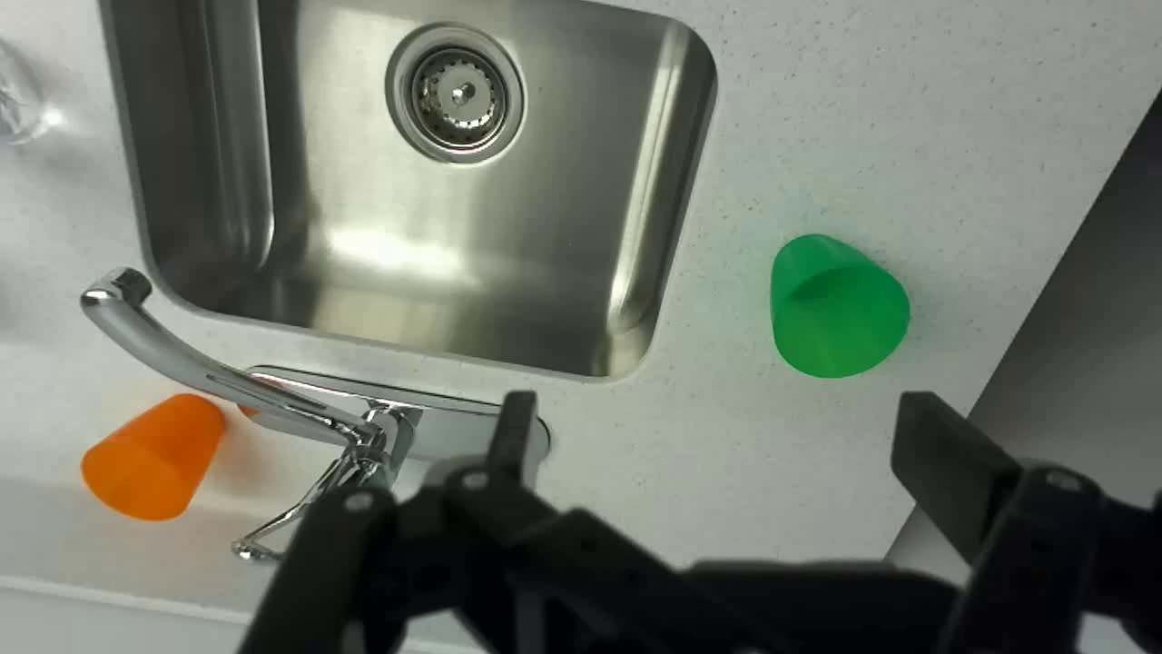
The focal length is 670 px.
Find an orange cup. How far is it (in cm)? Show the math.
Position in the image: (142, 469)
Opposite edges: (134, 419), (189, 501)
Size in the image = √((189 - 134)² + (501 - 419)²) = 99 px
Real size ≈ 7.3 cm
Depth = focal length · real size / size in the image = 670 · 7.3 / 99 = 49.4 cm
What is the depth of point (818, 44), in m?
0.393
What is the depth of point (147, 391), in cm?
54.3
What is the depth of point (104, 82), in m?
0.424
